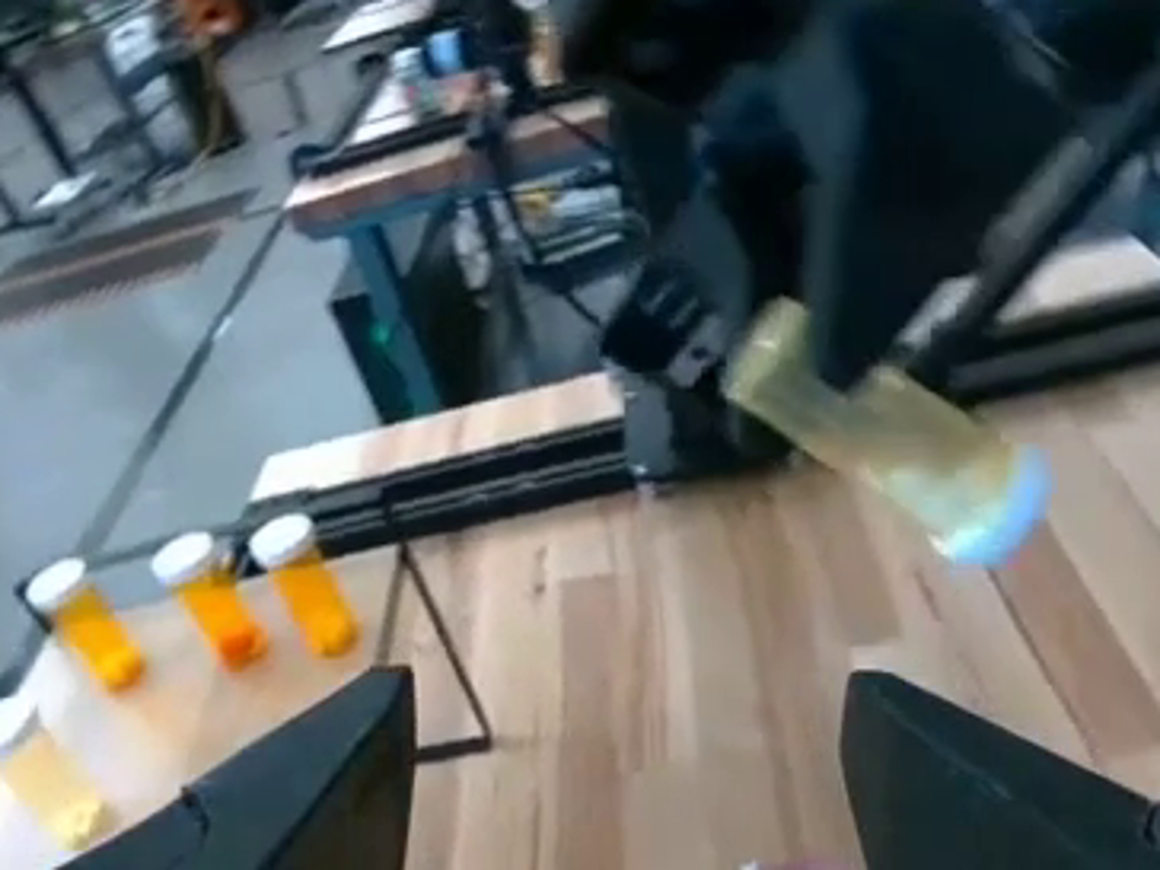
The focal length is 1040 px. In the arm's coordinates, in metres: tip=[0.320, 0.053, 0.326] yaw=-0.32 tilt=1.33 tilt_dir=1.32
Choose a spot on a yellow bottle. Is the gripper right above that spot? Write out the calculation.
Yellow bottle: pixel (282, 543)
Going straight down, the gripper lands: below the image
Offset right in the image: about -0.166 m
Offset up in the image: about 0.272 m
Image right, in the arm's axes = (cos(yaw), sin(yaw)) = (cos(-0.32), sin(-0.32)) = (0.949, -0.315)
Image up, in the arm's axes = (-sin(yaw), cos(yaw)) = (0.315, 0.949)
Move = offset right * image right + offset up * image up = -0.166 * (0.949, -0.315) + 0.272 * (0.315, 0.949) = (-0.072, 0.310) m
Goal = tip + move = (0.320, 0.053) + (-0.072, 0.310) = (0.248, 0.363) m
Length of the move = sqrt((-0.072)^2 + 0.310^2) = 0.318 m
Lined up (within 0.02 m)? 0.318 >= 0.02, so no
